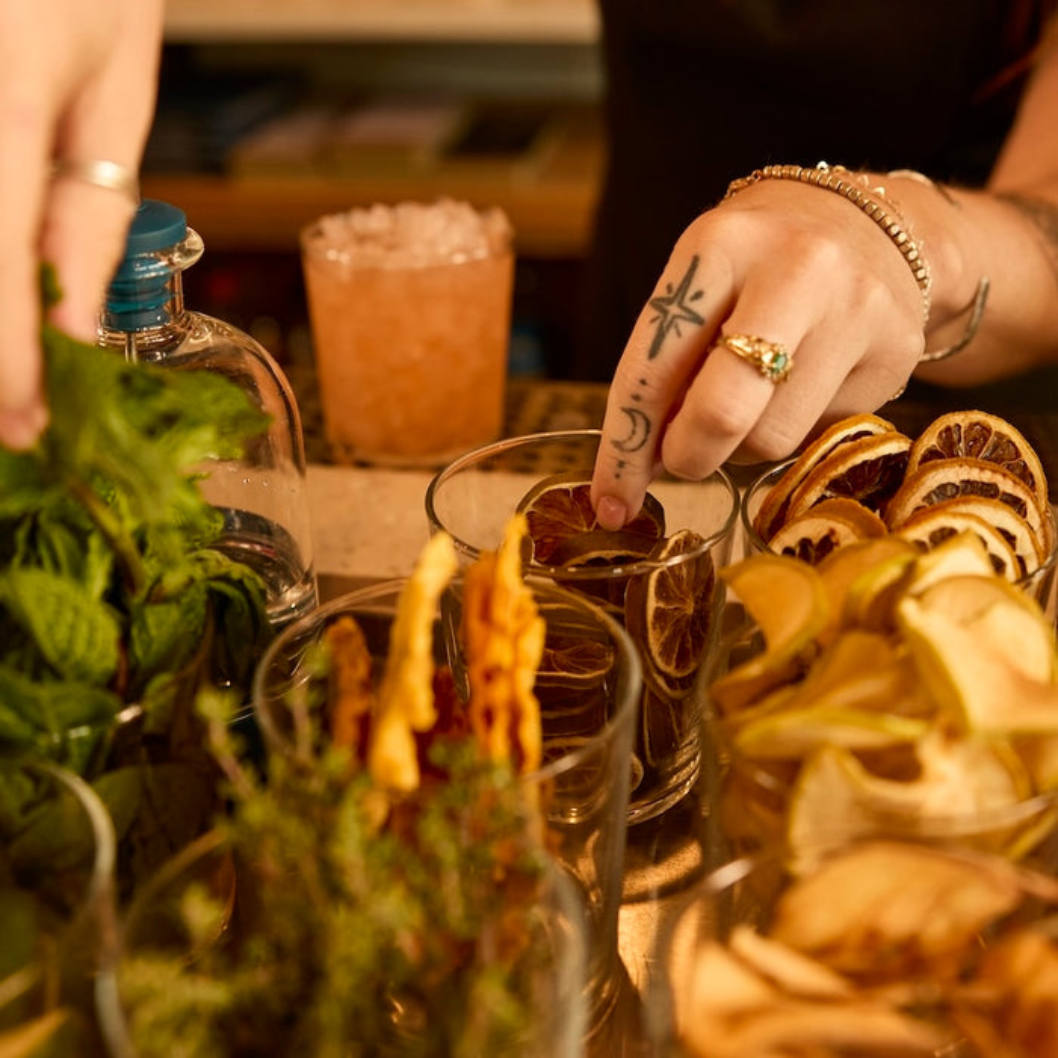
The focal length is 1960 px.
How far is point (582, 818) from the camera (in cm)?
46.5
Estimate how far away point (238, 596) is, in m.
0.50
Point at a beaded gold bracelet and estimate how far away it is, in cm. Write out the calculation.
Position in the image: (860, 203)
Opposite edges: (765, 165), (931, 272)
Apparent span = √((931 − 765)² + (272 − 165)²) = 197 px
Real span ≈ 6.4 cm
Depth = focal length × real span ÷ apparent span = 1960 × 6.4 ÷ 197 = 63.7 cm
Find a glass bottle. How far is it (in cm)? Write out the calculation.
Position in the image: (253, 369)
Opposite edges: (138, 209), (313, 605)
Apparent span = √((313 − 138)² + (605 − 209)²) = 433 px
Real span ≈ 13.2 cm
Depth = focal length × real span ÷ apparent span = 1960 × 13.2 ÷ 433 = 59.8 cm
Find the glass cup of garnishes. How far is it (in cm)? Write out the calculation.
Position in the image: (567, 735)
Opposite edges: (336, 599), (621, 830)
Apparent span = √((621 − 336)² + (830 − 599)²) = 367 px
Real span ≈ 9.0 cm
Depth = focal length × real span ÷ apparent span = 1960 × 9.0 ÷ 367 = 48.1 cm
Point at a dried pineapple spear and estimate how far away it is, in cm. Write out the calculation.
Position in the image: (410, 670)
Opposite edges: (389, 788), (437, 534)
Apparent span = √((437 − 389)² + (788 − 534)²) = 258 px
Real span ≈ 5.7 cm
Depth = focal length × real span ÷ apparent span = 1960 × 5.7 ÷ 258 = 43.3 cm
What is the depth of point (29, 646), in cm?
46.0
